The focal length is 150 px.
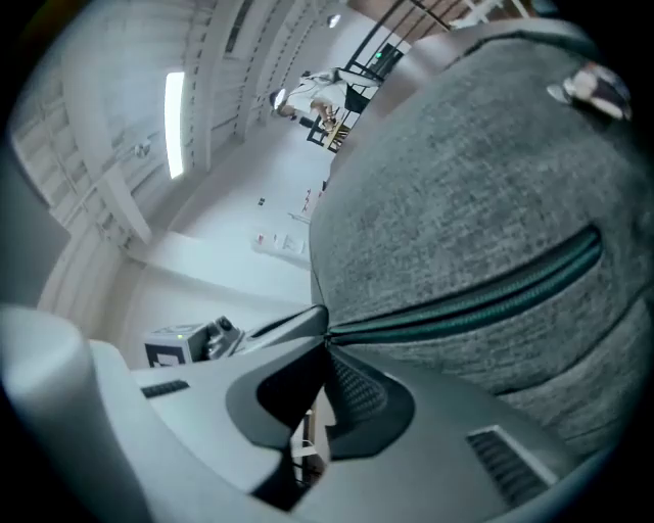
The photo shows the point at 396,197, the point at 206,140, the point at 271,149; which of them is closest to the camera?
the point at 396,197

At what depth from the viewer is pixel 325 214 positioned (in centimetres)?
16.4

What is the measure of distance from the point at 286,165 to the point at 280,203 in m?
1.242

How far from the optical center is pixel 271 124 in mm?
3962

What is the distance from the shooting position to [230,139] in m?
3.094

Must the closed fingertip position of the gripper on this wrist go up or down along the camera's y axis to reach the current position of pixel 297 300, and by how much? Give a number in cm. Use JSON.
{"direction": "down", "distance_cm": 52.4}

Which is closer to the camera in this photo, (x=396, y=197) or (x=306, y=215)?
(x=396, y=197)

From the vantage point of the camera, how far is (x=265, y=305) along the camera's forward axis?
6.761 feet

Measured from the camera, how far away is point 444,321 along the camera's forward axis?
0.158ft

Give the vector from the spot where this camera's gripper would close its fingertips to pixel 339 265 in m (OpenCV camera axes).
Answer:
(0.018, -0.048, 0.023)

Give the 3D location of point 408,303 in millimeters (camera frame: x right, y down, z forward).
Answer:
(44, 24, 76)

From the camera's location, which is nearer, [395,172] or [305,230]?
[395,172]

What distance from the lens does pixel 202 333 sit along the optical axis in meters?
0.125

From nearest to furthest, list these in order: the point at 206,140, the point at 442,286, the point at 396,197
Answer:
the point at 442,286
the point at 396,197
the point at 206,140

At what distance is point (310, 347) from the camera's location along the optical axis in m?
0.092

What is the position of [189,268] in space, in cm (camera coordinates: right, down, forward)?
(-172.6, 11.3, 156.3)

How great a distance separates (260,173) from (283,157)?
0.856 metres

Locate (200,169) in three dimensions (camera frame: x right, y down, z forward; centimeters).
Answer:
(-260.2, -186.5, 238.7)

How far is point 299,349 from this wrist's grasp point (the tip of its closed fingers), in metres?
0.022

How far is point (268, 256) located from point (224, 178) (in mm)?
2104

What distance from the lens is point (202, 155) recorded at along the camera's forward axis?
2.145 meters

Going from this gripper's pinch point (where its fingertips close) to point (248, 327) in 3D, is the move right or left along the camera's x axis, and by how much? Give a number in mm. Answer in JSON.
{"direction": "left", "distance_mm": 1045}

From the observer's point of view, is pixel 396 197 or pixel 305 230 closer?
pixel 396 197

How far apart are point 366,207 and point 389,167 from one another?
1.20 inches

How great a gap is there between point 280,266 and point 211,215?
158.0 cm

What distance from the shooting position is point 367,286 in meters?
0.104

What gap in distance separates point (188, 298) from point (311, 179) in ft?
10.973
